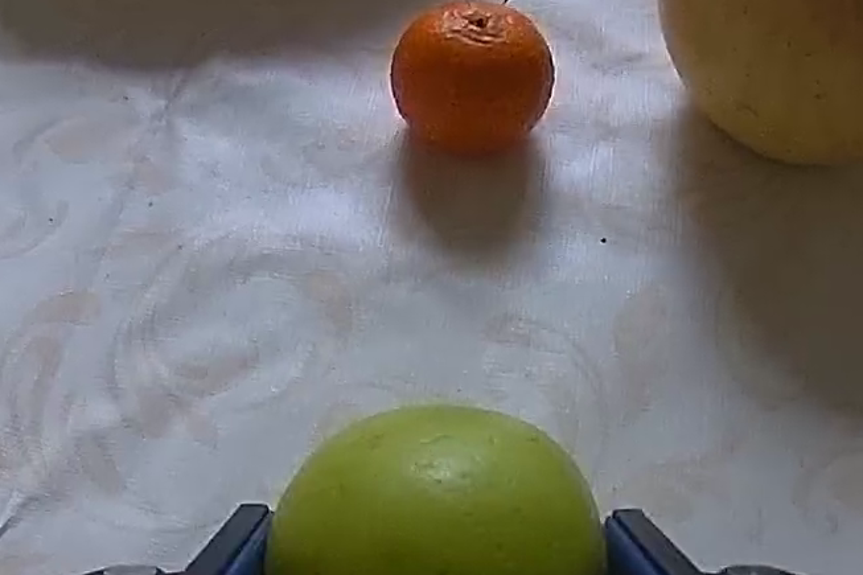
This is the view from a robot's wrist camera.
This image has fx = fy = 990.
Q: Can you estimate how wide the small orange at (x=468, y=64) actually is?
1) 35 millimetres 2) 17 millimetres
A: 1
Q: I'd like the distance from the camera to the small orange at (x=468, y=64).
1) 117 millimetres 2) 201 millimetres 3) 68 millimetres 4) 347 millimetres
A: 2
Q: Compute the norm of the vector from the large green fruit at (x=438, y=546) to the small orange at (x=468, y=64).
1) 25 millimetres 2) 11 millimetres 3) 54 millimetres 4) 118 millimetres
A: 4
